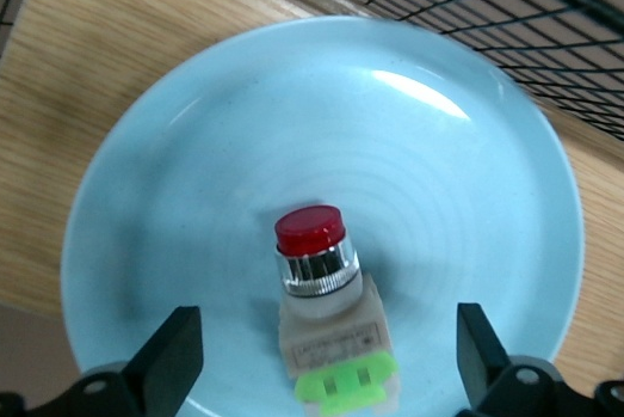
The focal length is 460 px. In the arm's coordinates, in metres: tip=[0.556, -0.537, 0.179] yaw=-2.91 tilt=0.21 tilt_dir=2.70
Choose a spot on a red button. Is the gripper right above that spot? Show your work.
Red button: pixel (322, 304)
Where the gripper would land: (331, 317)
Error right in the image ≈ -0.003 m
Error up in the image ≈ 0.009 m
Image right, in the arm's axes = (cos(yaw), sin(yaw)) = (cos(-2.91), sin(-2.91)) = (-0.973, -0.230)
Image up, in the arm's axes = (-sin(yaw), cos(yaw)) = (0.230, -0.973)
Move = error right × image right + error up × image up = -0.003 × (-0.973, -0.230) + 0.009 × (0.230, -0.973) = (0.005, -0.008) m
Target = tip + move = (0.556, -0.537) + (0.005, -0.008) = (0.561, -0.545) m
Length of the move = √(0.005² + (-0.008)²) = 0.009 m
Lined up (within 0.02 m)? 0.009 < 0.02, so yes
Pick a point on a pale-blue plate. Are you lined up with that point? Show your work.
Pale-blue plate: pixel (442, 163)
Where the gripper would land: (331, 317)
Error right in the image ≈ 0.047 m
Error up in the image ≈ 0.050 m
Image right, in the arm's axes = (cos(yaw), sin(yaw)) = (cos(-2.91), sin(-2.91)) = (-0.973, -0.230)
Image up, in the arm's axes = (-sin(yaw), cos(yaw)) = (0.230, -0.973)
Move = error right × image right + error up × image up = 0.047 × (-0.973, -0.230) + 0.050 × (0.230, -0.973) = (-0.034, -0.059) m
Target = tip + move = (0.556, -0.537) + (-0.034, -0.059) = (0.522, -0.596) m
Length of the move = √((-0.034)² + (-0.059)²) = 0.068 m
Lined up (within 0.02 m)? 0.068 ≥ 0.02, so no
